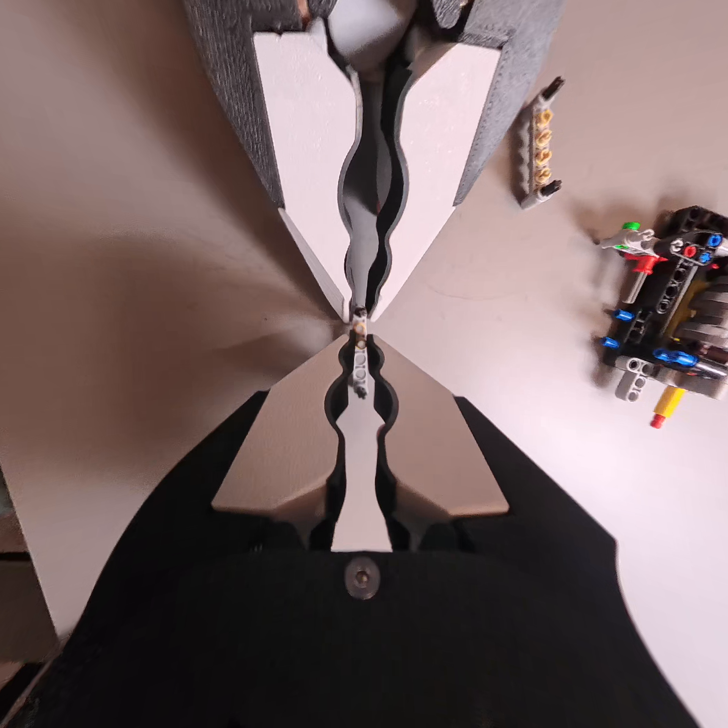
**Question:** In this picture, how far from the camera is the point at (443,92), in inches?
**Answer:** 3.4 inches

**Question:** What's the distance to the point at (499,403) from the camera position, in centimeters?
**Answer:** 18.0 centimeters

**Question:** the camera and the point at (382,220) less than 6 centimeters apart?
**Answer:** no

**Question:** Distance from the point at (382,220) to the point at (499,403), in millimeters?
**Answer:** 123 millimeters

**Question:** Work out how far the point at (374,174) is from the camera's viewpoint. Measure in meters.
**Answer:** 0.156 meters

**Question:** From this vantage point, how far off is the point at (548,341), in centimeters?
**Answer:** 17.5 centimeters

